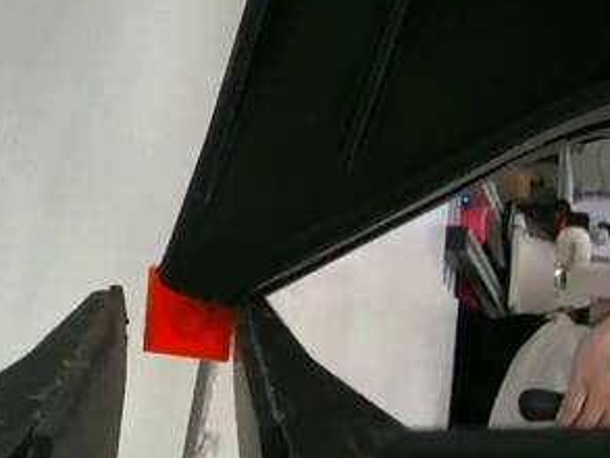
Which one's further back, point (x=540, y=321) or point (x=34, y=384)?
Point (x=540, y=321).
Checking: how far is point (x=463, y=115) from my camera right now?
Around 5.2 inches.
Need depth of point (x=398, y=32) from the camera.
Around 5.1 inches.
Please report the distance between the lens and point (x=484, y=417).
Around 39.8 inches.
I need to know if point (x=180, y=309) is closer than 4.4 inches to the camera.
No.
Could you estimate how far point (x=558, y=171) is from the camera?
Around 148.3 inches.
